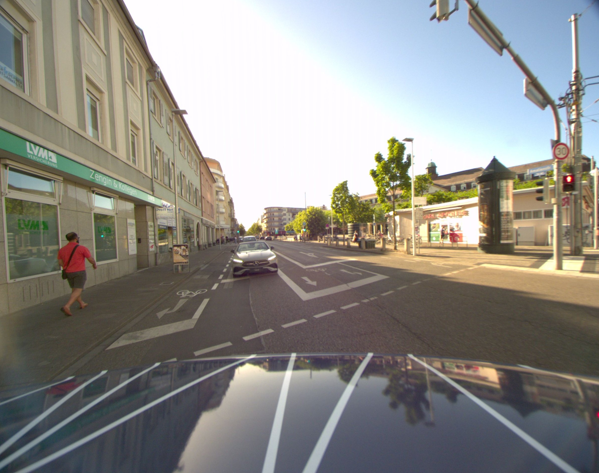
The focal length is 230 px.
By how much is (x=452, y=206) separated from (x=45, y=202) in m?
27.1

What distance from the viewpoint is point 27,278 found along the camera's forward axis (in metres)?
5.11

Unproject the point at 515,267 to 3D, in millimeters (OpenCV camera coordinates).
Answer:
(8253, 1216, 8883)

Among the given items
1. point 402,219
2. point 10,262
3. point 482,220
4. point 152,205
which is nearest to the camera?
point 10,262

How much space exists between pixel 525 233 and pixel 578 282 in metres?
12.8

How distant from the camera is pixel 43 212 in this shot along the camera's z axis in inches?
230

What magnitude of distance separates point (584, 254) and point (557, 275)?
6233 mm

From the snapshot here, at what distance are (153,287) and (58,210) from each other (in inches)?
129

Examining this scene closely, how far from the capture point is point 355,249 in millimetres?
20412

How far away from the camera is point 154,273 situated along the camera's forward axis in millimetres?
10663

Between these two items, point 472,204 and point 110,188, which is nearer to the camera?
point 110,188

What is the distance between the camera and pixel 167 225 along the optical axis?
14.7 meters

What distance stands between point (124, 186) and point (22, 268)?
175 inches

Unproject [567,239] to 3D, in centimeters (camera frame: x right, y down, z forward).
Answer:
(1236, 15, 1080)

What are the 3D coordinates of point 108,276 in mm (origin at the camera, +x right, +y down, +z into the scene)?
(-7016, 1466, 8093)

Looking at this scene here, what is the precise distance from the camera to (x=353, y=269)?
9737 mm

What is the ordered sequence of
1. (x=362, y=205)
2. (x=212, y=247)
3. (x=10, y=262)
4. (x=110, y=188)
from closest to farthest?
1. (x=10, y=262)
2. (x=110, y=188)
3. (x=212, y=247)
4. (x=362, y=205)

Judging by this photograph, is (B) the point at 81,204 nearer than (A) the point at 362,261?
Yes

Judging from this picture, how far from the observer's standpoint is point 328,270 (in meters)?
9.77

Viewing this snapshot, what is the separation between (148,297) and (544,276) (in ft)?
40.0

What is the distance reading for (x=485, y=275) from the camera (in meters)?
7.82

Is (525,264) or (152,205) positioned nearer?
(525,264)

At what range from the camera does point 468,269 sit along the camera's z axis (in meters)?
8.95
